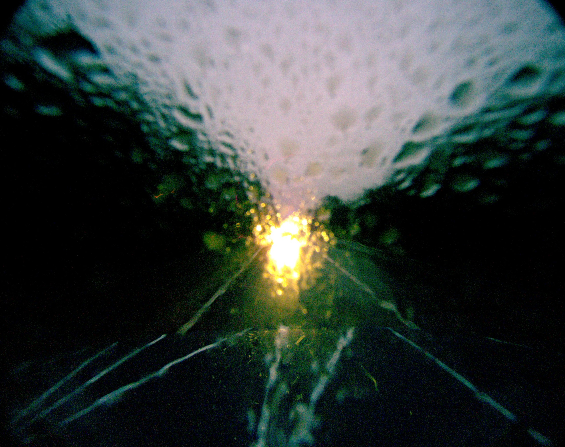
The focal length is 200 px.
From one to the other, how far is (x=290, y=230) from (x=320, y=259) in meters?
13.8

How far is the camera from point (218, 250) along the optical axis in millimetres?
15353

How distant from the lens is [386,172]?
36.1 m

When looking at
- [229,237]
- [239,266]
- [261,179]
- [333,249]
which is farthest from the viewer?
[261,179]

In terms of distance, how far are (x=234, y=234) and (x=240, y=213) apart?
4.28 m

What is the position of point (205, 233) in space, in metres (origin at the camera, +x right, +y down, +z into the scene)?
(-8.76, 1.12, 23.05)

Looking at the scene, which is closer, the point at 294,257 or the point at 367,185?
the point at 294,257

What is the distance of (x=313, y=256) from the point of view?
32.4 feet

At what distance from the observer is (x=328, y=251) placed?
11.6m

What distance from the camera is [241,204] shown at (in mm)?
38980

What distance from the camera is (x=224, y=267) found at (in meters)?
8.33

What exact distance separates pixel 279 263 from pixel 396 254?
6.45 meters

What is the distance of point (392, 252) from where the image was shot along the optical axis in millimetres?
11012

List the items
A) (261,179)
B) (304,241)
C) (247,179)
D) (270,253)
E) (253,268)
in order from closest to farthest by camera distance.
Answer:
(253,268) < (270,253) < (304,241) < (247,179) < (261,179)

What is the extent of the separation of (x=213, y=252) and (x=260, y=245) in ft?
11.9

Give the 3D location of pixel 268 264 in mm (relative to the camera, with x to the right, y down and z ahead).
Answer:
(-576, 1696, 8353)

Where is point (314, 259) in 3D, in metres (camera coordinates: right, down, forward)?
(1.47, 1.63, 9.17)

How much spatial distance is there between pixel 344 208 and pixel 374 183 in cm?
1515

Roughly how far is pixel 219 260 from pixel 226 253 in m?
2.46

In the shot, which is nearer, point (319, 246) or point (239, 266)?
point (239, 266)

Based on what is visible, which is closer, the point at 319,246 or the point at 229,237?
the point at 319,246

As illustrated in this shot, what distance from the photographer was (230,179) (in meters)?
34.7

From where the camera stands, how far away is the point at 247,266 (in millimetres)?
8188
